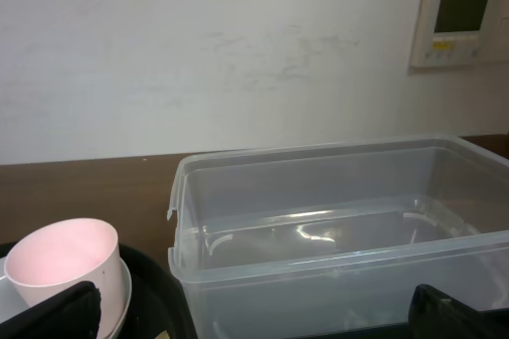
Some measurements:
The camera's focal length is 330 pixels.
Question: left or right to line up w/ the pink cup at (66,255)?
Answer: Left

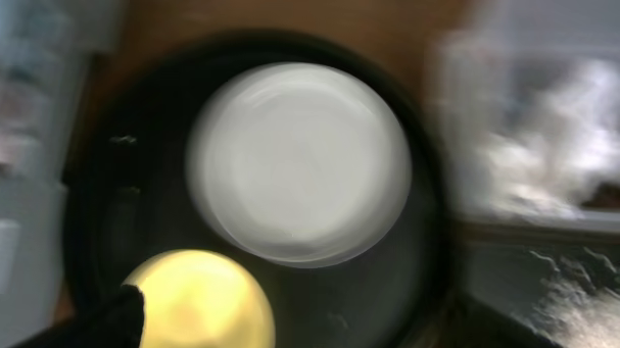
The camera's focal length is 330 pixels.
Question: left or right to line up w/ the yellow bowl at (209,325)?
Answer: Left

